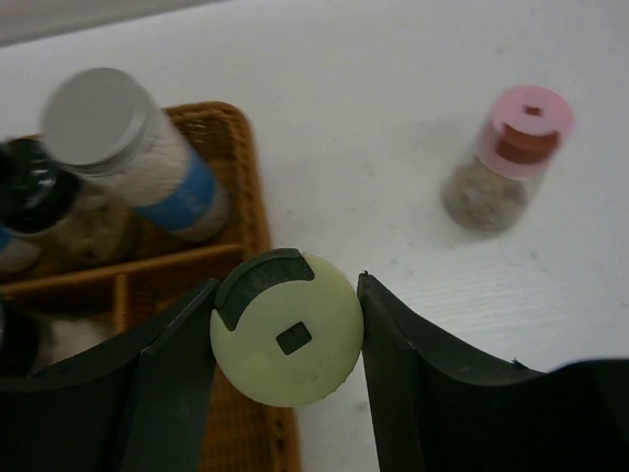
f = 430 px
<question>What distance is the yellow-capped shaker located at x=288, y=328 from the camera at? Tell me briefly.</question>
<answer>Somewhere near 12.3 cm.</answer>
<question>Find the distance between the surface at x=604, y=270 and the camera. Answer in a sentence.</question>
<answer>I'd say 32.1 cm.</answer>
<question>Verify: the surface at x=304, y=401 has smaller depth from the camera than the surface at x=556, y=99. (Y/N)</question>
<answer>Y</answer>
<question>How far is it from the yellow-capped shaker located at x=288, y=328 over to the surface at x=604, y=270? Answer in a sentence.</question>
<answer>My estimate is 29.6 cm.</answer>
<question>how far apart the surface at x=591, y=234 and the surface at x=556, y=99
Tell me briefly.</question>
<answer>Approximately 13.0 cm.</answer>
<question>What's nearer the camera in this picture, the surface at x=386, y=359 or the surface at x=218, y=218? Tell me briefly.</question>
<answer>the surface at x=386, y=359</answer>
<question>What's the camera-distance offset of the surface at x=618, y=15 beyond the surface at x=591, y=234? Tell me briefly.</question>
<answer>Something like 7.7 cm.</answer>
